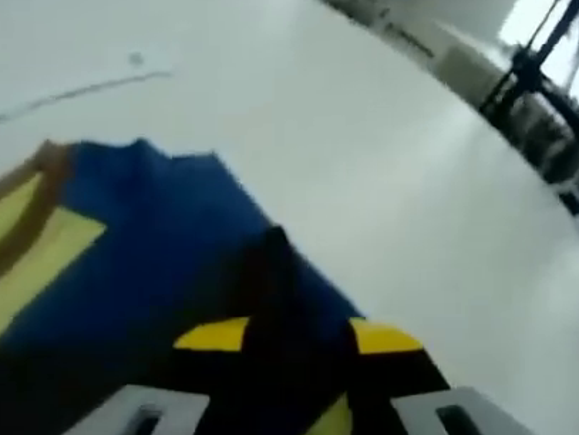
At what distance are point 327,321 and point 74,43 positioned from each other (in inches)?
14.05

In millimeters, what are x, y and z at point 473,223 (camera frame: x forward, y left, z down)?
(238, -166, 8)

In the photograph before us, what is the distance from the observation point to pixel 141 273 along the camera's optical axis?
0.131 meters

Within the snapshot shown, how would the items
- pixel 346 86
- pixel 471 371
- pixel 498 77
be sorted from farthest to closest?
pixel 498 77 → pixel 346 86 → pixel 471 371

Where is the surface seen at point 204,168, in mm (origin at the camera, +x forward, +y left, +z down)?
(178, 52, -29)

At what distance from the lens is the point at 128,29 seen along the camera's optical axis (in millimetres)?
267

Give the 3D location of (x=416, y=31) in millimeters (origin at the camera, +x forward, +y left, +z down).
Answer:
(3688, -1934, -2803)

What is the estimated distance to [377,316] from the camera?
0.159 m

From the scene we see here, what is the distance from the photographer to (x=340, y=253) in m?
0.177

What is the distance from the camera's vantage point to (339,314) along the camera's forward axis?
14.4 cm

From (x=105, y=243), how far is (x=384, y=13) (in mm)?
3297

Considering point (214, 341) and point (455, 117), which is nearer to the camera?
point (214, 341)

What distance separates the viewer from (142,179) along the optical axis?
15.7 cm

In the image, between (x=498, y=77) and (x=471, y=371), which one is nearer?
(x=471, y=371)

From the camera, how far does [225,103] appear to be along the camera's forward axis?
0.758ft

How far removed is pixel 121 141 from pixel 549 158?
219.6cm

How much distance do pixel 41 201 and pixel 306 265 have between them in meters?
0.153

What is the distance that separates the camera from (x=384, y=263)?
18.2cm

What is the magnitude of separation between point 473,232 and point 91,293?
0.278 metres

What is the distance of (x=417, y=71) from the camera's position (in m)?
0.456

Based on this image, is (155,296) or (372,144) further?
(372,144)

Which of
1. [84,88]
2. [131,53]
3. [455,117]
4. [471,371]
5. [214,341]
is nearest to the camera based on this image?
[214,341]

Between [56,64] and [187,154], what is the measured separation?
0.627 ft
